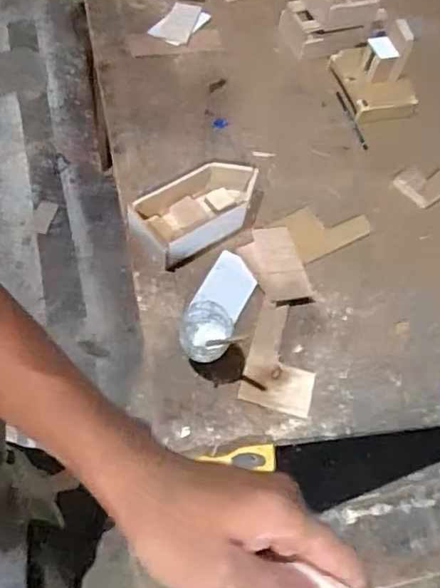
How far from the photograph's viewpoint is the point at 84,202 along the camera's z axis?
1793 mm

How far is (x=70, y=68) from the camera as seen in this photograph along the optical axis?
78.66 inches

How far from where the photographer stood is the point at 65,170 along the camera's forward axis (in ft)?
5.97

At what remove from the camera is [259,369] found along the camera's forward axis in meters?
0.76

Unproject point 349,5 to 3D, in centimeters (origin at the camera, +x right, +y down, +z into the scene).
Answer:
(23.2, -52.0, 99.5)

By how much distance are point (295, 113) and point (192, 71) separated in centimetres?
20.4

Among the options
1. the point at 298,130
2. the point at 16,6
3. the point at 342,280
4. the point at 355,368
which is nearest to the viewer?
the point at 355,368

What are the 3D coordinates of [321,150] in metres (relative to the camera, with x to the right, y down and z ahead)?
(0.175, -0.250, 0.970)

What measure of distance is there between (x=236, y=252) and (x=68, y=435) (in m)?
0.56

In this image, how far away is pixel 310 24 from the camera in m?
1.03

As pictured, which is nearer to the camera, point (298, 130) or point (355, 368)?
point (355, 368)

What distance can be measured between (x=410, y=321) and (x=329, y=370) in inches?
6.20

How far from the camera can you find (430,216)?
90.8cm

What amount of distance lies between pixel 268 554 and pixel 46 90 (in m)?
2.01

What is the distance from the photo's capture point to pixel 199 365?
0.75m

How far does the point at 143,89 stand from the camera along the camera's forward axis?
3.325ft

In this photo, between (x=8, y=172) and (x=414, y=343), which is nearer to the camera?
(x=414, y=343)

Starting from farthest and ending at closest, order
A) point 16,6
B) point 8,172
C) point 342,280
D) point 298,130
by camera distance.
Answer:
point 16,6
point 8,172
point 298,130
point 342,280

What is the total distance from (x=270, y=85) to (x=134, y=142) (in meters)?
0.30

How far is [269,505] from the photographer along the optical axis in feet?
0.89

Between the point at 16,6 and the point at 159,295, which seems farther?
the point at 16,6

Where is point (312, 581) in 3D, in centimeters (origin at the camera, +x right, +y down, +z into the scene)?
(4.3, 13.4, 27.8)

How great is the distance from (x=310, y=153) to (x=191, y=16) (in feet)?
1.30
